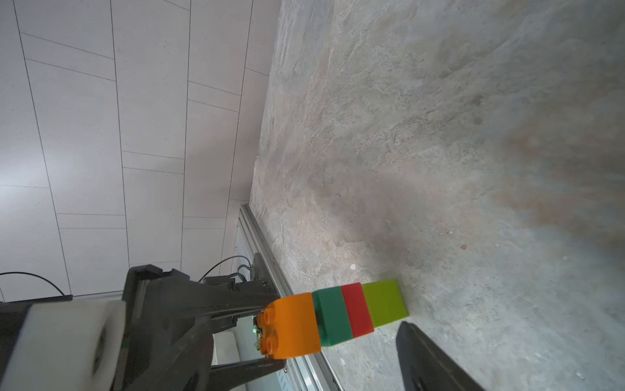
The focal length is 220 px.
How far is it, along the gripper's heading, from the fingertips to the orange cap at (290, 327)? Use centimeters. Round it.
3 cm
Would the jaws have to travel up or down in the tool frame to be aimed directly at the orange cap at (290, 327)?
down
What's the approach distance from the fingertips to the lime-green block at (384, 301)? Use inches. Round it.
3 in
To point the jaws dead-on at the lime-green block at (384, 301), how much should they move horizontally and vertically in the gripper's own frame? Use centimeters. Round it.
right by 7 cm / down by 6 cm
